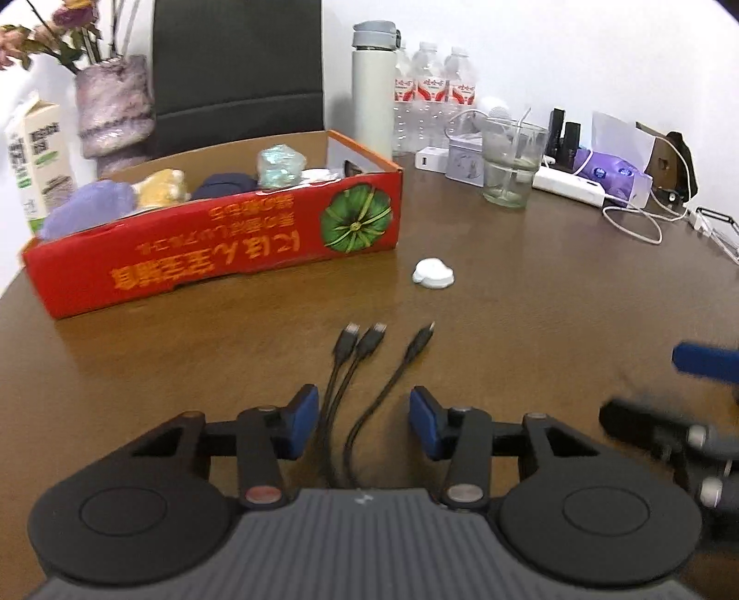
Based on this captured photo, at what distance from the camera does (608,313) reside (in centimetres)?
23.3

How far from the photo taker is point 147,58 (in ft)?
1.14

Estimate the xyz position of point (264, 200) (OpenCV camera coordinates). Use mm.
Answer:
(-71, -77, 226)

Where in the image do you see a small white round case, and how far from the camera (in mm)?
(433, 273), 251 mm

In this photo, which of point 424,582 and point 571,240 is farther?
point 571,240

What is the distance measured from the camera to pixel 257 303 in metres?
0.24

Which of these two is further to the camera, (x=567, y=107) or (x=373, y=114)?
(x=567, y=107)

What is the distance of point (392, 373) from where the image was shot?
0.19 metres

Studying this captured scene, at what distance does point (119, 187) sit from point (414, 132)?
0.50 meters

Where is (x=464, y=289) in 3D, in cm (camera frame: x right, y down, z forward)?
(7.5, -1.5, 25.4)

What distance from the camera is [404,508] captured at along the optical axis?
0.182 feet

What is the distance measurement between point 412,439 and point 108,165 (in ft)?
1.81

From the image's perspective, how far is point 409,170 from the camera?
0.51 m

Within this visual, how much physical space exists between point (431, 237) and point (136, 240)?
0.26 m

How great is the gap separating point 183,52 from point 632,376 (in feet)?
2.02

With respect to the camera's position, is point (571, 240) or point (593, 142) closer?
point (571, 240)

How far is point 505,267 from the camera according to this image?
0.923 ft

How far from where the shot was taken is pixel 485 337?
212 millimetres

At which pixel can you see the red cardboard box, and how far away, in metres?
[208, 249], 0.234 metres
